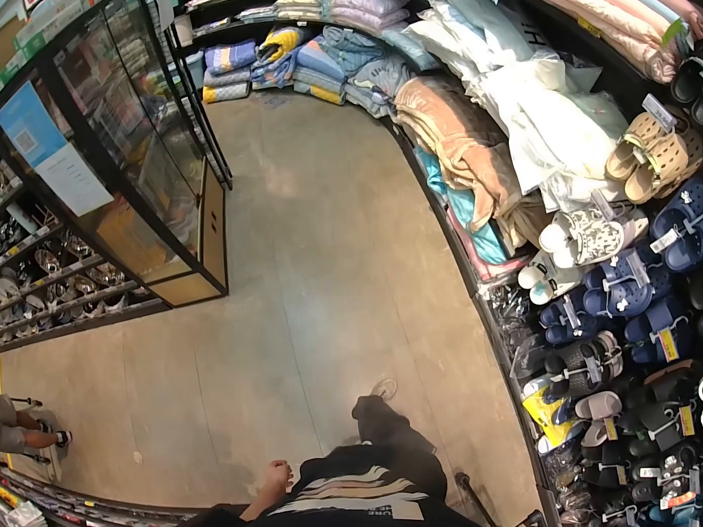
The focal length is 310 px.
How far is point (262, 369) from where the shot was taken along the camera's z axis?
1.55 meters

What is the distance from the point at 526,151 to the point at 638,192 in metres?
0.39

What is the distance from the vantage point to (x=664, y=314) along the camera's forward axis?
62.7 cm

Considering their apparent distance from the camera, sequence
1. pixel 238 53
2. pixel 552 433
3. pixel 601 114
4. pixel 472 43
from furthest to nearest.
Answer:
pixel 238 53 → pixel 552 433 → pixel 472 43 → pixel 601 114

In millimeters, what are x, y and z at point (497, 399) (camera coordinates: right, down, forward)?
(770, 742, 1430)

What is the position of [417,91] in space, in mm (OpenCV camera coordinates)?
(375, -1028, 1625)

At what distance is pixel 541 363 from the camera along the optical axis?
1.28 m

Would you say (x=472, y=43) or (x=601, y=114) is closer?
(x=601, y=114)

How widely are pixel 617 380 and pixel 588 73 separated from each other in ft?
4.23

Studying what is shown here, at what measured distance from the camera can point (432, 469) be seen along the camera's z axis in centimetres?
55.5

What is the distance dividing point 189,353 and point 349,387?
945mm

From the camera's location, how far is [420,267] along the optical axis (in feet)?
5.87

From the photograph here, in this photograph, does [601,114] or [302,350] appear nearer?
[601,114]

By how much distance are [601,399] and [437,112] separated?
1621 millimetres

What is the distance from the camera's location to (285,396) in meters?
1.50

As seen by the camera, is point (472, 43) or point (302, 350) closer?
point (472, 43)

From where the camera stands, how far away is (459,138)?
1434mm

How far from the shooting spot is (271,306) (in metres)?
1.73

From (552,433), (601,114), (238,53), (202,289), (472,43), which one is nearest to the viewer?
(601,114)

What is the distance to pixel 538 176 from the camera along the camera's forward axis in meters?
0.83

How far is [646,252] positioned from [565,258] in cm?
31.4

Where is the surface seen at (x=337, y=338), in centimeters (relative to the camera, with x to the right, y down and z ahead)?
(-7.9, 40.0, 164.1)

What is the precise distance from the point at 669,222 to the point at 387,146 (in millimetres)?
1987
